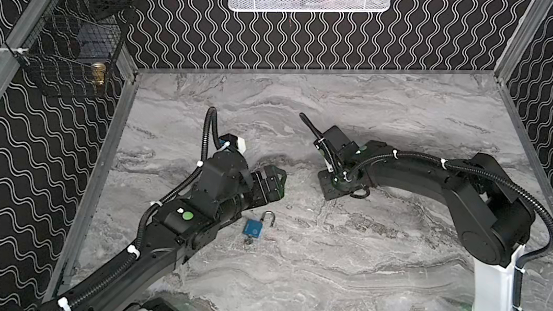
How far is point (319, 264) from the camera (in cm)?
86.1
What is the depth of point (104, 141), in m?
1.12
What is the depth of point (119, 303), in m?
0.47
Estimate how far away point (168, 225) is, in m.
0.57
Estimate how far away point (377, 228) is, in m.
0.91
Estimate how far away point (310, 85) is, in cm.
118.5
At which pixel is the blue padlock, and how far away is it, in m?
(253, 228), 0.902 m
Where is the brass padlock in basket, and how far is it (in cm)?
(99, 68), 82.6 cm
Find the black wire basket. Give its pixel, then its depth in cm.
(72, 47), 94.5 cm
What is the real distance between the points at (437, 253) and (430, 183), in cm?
38.4
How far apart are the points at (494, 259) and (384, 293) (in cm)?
36.3
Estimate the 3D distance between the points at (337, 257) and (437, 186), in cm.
39.5
